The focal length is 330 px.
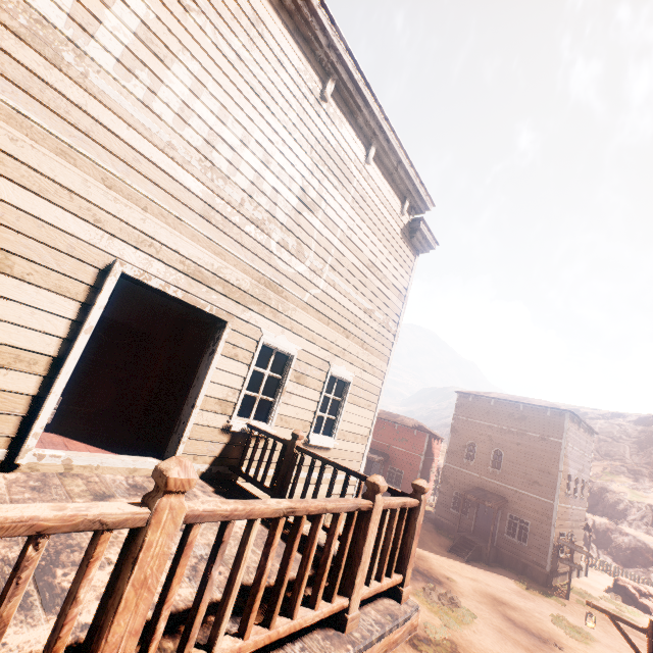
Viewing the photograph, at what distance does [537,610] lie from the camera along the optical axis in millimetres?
16625

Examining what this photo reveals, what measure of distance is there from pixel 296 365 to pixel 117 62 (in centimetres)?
492

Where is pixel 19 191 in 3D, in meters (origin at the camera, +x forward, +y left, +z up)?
(3.23, 3.03, 1.34)

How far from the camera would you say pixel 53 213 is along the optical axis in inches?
135

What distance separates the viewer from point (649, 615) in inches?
834

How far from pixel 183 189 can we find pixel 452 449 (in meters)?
28.7

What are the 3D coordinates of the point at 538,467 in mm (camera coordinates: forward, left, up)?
(22641, -14681, -9799)

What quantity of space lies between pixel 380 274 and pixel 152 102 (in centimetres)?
572

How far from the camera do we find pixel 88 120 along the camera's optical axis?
3.59m

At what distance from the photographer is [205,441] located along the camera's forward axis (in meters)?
4.96

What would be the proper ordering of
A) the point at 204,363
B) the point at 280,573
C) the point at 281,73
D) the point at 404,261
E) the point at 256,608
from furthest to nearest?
the point at 404,261, the point at 281,73, the point at 204,363, the point at 280,573, the point at 256,608

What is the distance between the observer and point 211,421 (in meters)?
5.01

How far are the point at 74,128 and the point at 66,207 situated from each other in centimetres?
87

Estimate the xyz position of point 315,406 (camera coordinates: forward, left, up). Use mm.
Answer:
(6812, 224, -1671)

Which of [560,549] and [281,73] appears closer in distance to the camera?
[281,73]

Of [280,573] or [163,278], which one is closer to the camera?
[280,573]

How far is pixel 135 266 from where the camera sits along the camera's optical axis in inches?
160

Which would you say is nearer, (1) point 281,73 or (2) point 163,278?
(2) point 163,278

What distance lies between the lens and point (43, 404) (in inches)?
134

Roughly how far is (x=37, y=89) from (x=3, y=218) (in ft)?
4.45

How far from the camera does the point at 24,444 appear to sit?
3312 millimetres

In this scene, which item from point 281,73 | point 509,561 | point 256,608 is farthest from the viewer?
point 509,561

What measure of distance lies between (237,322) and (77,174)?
264 cm
